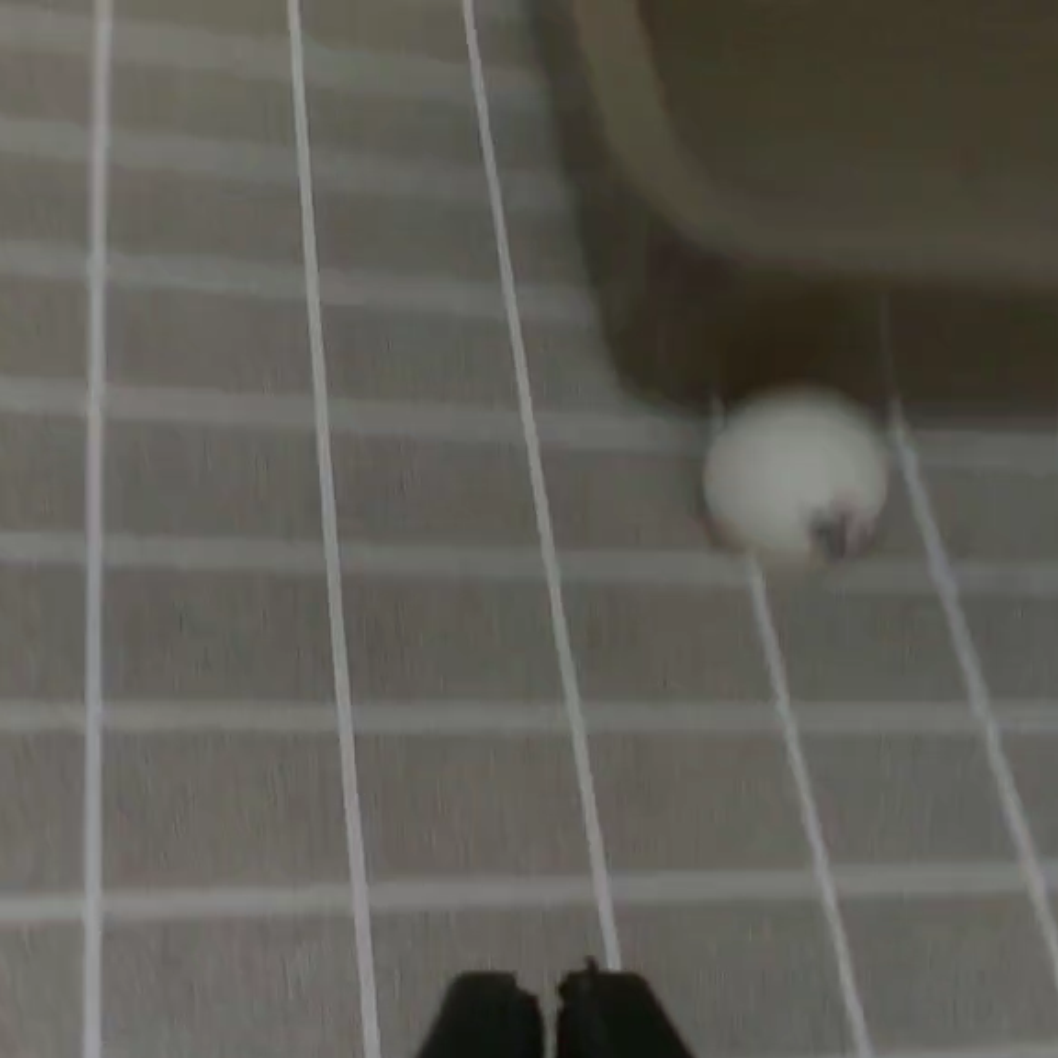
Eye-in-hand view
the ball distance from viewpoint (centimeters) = 36
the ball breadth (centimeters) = 4
